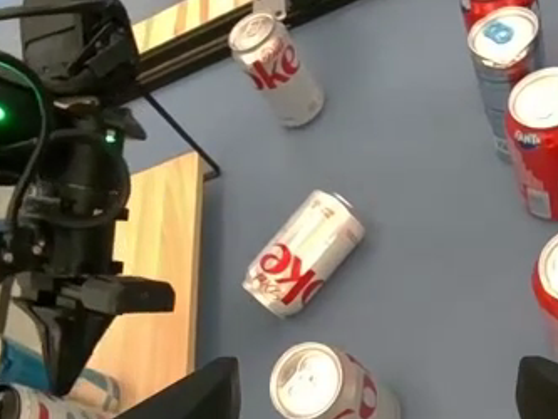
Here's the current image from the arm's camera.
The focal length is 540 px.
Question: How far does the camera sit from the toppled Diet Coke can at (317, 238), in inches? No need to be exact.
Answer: about 19 in

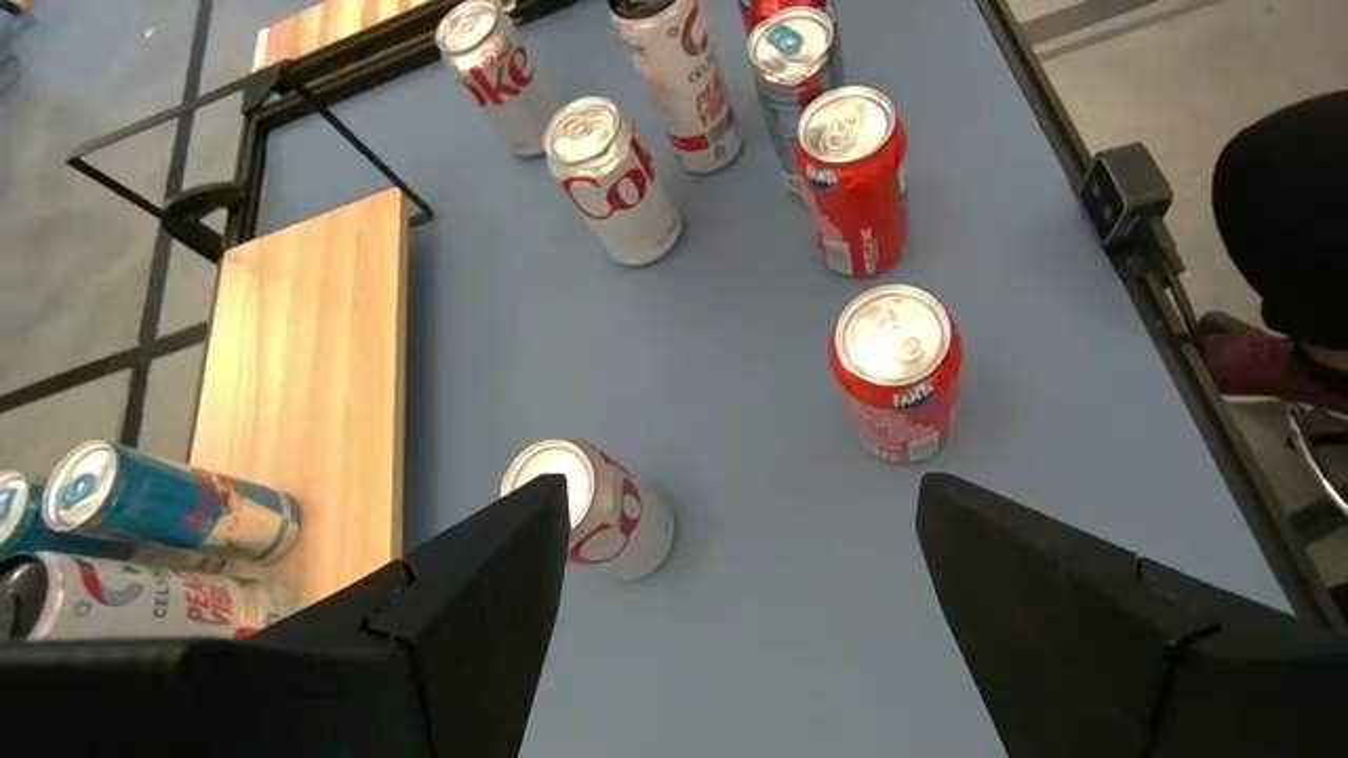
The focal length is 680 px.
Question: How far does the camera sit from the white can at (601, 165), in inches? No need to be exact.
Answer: about 18 in

